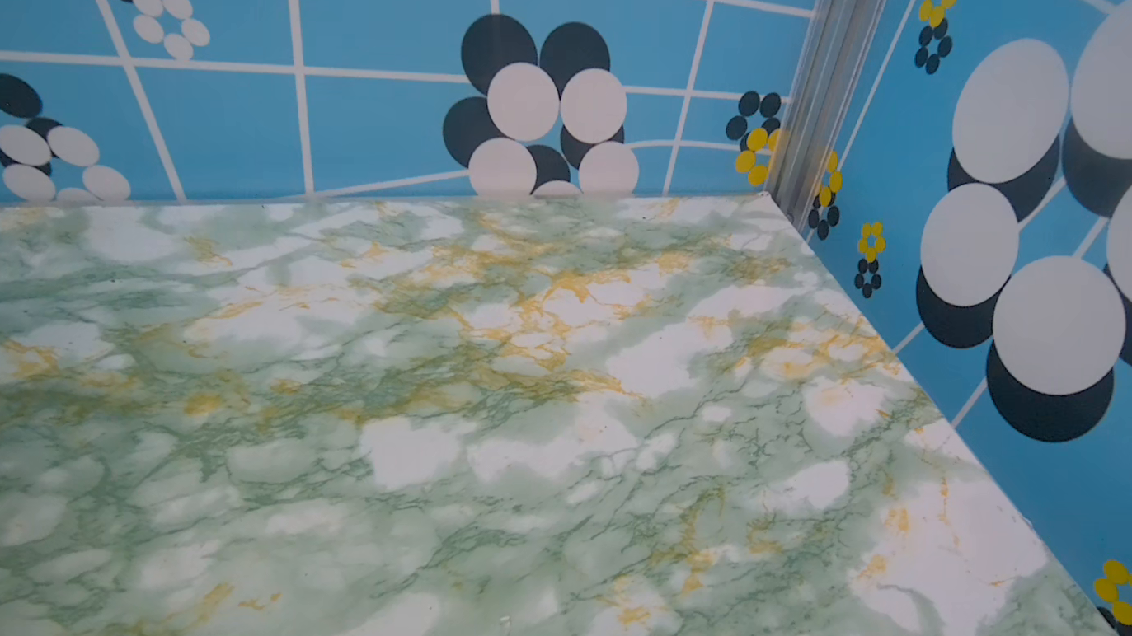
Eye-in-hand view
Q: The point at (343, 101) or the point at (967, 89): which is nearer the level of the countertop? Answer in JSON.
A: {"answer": "point at (343, 101)"}
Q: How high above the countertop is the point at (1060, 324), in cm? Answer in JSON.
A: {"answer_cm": 5.6}
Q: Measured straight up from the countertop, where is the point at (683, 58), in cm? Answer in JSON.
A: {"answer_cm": 8.9}
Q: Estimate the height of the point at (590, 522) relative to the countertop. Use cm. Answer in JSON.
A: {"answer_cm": 0.0}
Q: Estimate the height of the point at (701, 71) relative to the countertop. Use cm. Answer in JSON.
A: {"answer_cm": 8.1}
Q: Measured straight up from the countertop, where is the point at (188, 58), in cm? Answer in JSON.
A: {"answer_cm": 6.9}
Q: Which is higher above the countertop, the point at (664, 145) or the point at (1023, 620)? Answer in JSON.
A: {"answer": "point at (664, 145)"}
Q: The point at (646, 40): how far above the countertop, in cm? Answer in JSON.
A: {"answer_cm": 10.0}
